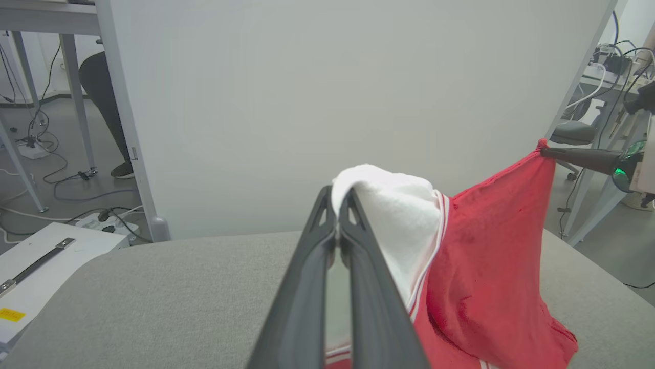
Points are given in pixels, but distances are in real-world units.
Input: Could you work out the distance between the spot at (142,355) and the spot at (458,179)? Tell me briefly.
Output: Straight line: 0.772 m.
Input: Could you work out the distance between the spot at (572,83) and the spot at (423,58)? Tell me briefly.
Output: Straight line: 0.432 m.
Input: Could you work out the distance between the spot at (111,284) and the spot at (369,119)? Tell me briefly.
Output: Straight line: 0.573 m.
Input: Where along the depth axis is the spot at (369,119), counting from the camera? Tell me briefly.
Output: Estimated at 0.591 m.
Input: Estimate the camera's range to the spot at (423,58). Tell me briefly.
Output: Around 0.541 m.
